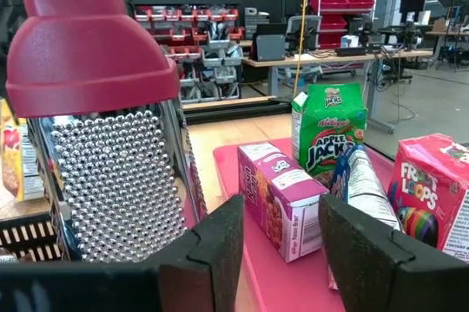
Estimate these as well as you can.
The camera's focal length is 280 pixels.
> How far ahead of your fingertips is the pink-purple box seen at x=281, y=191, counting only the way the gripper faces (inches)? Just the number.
4.9
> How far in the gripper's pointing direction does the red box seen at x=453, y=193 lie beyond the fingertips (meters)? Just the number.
0.059
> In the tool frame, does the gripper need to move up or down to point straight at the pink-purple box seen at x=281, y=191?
down
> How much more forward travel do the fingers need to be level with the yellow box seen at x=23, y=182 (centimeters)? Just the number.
23.6
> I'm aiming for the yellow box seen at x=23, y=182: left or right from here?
left
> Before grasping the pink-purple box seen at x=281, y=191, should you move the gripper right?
yes
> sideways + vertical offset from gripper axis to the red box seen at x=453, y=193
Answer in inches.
4.5 right; 1.1 down
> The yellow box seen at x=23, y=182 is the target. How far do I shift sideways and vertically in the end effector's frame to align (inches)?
12.5 left; 4.1 down
